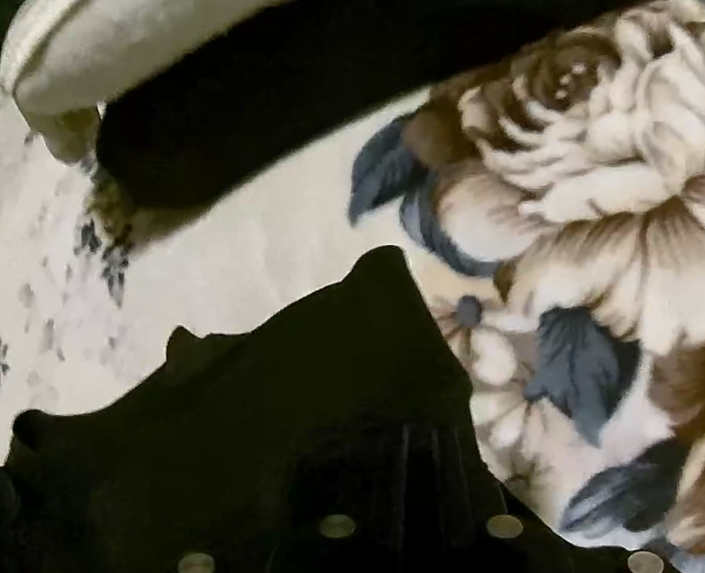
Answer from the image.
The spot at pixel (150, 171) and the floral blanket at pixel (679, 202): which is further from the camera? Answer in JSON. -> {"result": "spot at pixel (150, 171)"}
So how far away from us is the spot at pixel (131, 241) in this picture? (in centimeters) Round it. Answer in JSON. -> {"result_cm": 31}
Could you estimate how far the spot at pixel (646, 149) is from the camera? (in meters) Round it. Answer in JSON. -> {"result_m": 0.17}
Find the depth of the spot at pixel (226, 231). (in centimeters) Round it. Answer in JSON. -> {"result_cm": 26}
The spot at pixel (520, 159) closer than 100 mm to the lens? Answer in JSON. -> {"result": false}
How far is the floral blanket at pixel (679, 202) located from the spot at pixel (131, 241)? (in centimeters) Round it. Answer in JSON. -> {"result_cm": 34}
